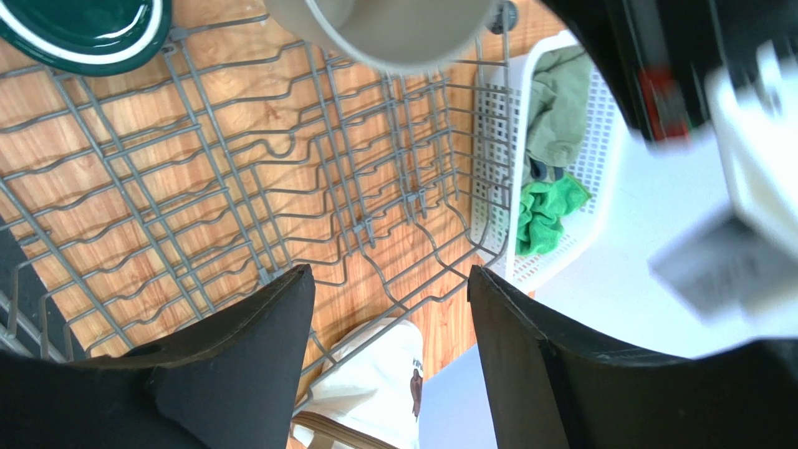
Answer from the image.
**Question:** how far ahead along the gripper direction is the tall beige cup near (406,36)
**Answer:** 95 millimeters

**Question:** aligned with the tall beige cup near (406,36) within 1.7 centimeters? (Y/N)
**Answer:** N

